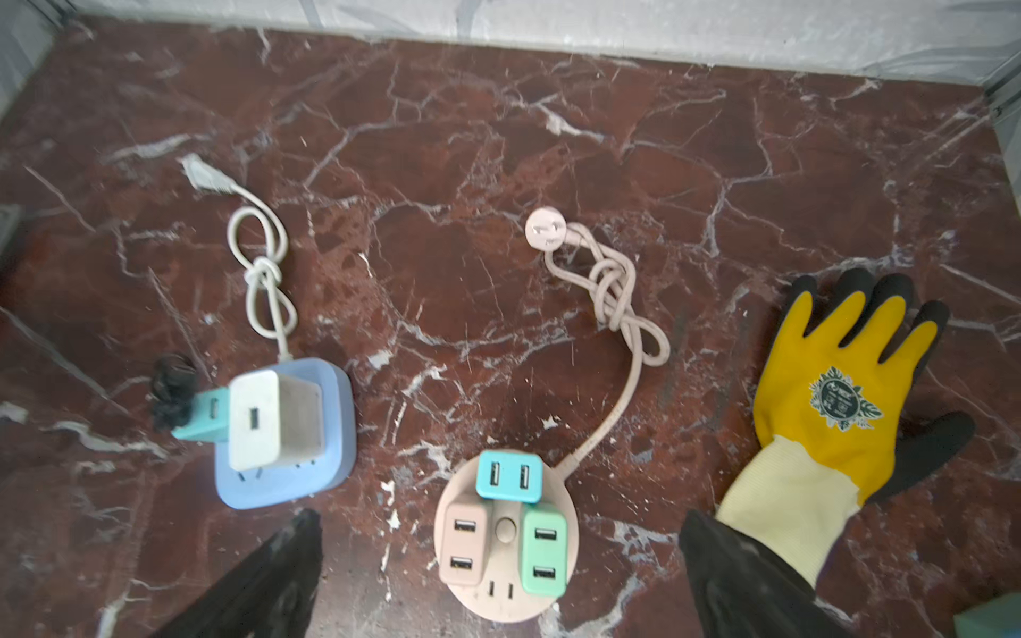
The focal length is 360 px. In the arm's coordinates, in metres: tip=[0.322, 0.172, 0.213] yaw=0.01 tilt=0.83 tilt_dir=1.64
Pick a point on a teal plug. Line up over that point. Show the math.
Teal plug: at (508, 475)
Spot straight below the gripper: (515, 493)
Error right in the image ≈ -0.005 m
Error up in the image ≈ 0.010 m
Image right, in the arm's axes = (cos(yaw), sin(yaw)) = (cos(0.01), sin(0.01)) = (1.000, 0.010)
Image up, in the arm's axes = (-sin(yaw), cos(yaw)) = (-0.010, 1.000)
Move = error right * image right + error up * image up = -0.005 * (1.000, 0.010) + 0.010 * (-0.010, 1.000) = (-0.005, 0.010) m
Target = tip + move = (0.322, 0.172) + (-0.005, 0.010) = (0.317, 0.182) m
Length of the move = sqrt((-0.005)^2 + 0.010^2) = 0.011 m
Lined up before moving (within 0.02 m)? 0.011 < 0.02, so yes
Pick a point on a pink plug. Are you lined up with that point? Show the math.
Pink plug: at (462, 545)
Spot straight below the gripper: (515, 493)
Error right in the image ≈ -0.031 m
Error up in the image ≈ -0.026 m
Image right, in the arm's axes = (cos(yaw), sin(yaw)) = (cos(0.01), sin(0.01)) = (1.000, 0.010)
Image up, in the arm's axes = (-sin(yaw), cos(yaw)) = (-0.010, 1.000)
Move = error right * image right + error up * image up = -0.031 * (1.000, 0.010) + (-0.026) * (-0.010, 1.000) = (-0.031, -0.026) m
Target = tip + move = (0.322, 0.172) + (-0.031, -0.026) = (0.291, 0.146) m
Length of the move = sqrt((-0.031)^2 + (-0.026)^2) = 0.040 m
Lined up (within 0.02 m)? 0.040 >= 0.02, so no
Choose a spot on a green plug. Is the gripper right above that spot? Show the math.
Green plug: at (544, 552)
Spot straight below the gripper: (515, 493)
Error right in the image ≈ 0.016 m
Error up in the image ≈ -0.029 m
Image right, in the arm's axes = (cos(yaw), sin(yaw)) = (cos(0.01), sin(0.01)) = (1.000, 0.010)
Image up, in the arm's axes = (-sin(yaw), cos(yaw)) = (-0.010, 1.000)
Move = error right * image right + error up * image up = 0.016 * (1.000, 0.010) + (-0.029) * (-0.010, 1.000) = (0.016, -0.029) m
Target = tip + move = (0.322, 0.172) + (0.016, -0.029) = (0.338, 0.143) m
Length of the move = sqrt(0.016^2 + (-0.029)^2) = 0.033 m
Lined up (within 0.02 m)? 0.033 >= 0.02, so no
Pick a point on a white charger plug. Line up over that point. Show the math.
White charger plug: at (259, 420)
Spot straight below the gripper: (515, 493)
Error right in the image ≈ -0.162 m
Error up in the image ≈ 0.039 m
Image right, in the arm's axes = (cos(yaw), sin(yaw)) = (cos(0.01), sin(0.01)) = (1.000, 0.010)
Image up, in the arm's axes = (-sin(yaw), cos(yaw)) = (-0.010, 1.000)
Move = error right * image right + error up * image up = -0.162 * (1.000, 0.010) + 0.039 * (-0.010, 1.000) = (-0.162, 0.037) m
Target = tip + move = (0.322, 0.172) + (-0.162, 0.037) = (0.160, 0.209) m
Length of the move = sqrt((-0.162)^2 + 0.037^2) = 0.166 m
Lined up before moving (within 0.02 m)? 0.166 >= 0.02, so no
